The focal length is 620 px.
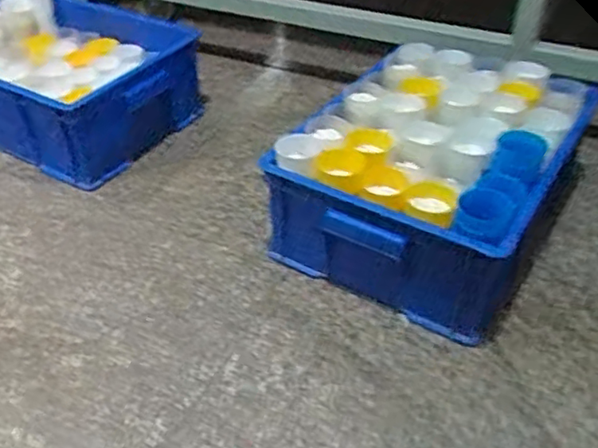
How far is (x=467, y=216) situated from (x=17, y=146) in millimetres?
802

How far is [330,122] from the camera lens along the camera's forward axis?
876 mm

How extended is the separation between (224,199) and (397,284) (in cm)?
35.5

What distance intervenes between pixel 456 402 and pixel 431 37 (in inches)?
31.16

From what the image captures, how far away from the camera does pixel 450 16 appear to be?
1.23m

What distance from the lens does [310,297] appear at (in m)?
0.86

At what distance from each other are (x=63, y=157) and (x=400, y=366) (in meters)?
0.67

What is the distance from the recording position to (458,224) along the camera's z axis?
0.73 metres

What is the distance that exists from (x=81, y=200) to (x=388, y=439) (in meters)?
0.64

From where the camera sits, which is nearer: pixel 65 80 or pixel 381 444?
pixel 381 444

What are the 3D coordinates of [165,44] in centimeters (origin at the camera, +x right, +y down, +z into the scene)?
(-26.8, -35.9, 124.1)

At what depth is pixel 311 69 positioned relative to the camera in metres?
1.41

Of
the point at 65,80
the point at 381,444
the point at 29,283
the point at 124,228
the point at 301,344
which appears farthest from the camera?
the point at 65,80

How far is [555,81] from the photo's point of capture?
1004mm

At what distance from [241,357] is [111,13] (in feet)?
2.73

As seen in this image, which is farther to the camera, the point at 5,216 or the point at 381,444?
the point at 5,216

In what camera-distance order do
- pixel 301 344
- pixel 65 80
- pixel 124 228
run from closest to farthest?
1. pixel 301 344
2. pixel 124 228
3. pixel 65 80

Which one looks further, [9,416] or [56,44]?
[56,44]

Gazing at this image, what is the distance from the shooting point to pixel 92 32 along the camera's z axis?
4.320 feet

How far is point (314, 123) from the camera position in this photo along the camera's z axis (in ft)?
2.89

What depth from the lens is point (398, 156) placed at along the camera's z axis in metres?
0.82

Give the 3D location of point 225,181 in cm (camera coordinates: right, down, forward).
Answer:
(-12.7, -7.5, 107.4)

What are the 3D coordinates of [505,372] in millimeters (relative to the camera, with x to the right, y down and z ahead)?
(254, 182, 768)
